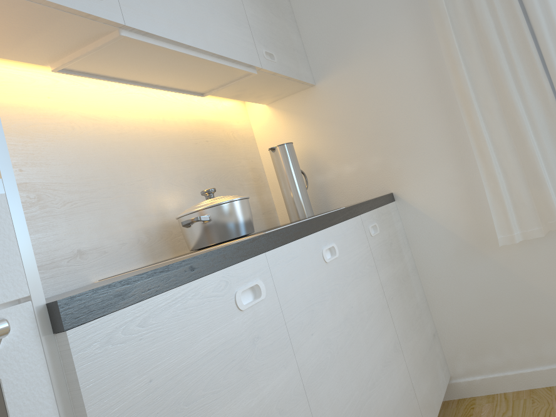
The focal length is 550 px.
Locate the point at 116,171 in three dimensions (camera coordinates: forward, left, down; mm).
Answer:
(1793, 524, -119)

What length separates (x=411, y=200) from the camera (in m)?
2.51

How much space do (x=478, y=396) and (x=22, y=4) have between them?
7.56 ft

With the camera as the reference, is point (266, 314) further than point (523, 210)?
No

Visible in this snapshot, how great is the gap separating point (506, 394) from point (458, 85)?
132 cm

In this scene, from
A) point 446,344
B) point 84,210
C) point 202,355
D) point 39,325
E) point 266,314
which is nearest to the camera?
point 39,325

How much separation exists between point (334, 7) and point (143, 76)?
1190 millimetres

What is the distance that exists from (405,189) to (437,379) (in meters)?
0.81

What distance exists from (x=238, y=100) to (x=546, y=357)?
5.89 feet

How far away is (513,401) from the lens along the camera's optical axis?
2.32m

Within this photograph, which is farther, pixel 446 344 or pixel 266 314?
pixel 446 344

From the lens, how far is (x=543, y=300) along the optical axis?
2.33 metres

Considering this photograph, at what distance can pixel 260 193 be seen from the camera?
268cm

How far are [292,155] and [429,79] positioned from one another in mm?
697

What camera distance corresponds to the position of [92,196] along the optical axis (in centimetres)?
167

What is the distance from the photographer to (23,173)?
1464 millimetres

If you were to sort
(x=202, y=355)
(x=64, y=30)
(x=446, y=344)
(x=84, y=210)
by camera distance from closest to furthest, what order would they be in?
(x=202, y=355), (x=64, y=30), (x=84, y=210), (x=446, y=344)

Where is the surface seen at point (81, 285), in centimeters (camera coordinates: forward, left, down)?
(155, 54, 21)

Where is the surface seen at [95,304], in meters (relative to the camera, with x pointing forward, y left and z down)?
(0.78, 0.25, 0.13)

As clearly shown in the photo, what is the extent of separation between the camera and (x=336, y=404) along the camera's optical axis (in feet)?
4.55

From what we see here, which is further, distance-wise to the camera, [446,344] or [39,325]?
[446,344]

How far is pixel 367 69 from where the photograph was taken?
2.53 metres

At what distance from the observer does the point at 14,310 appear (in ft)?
2.26
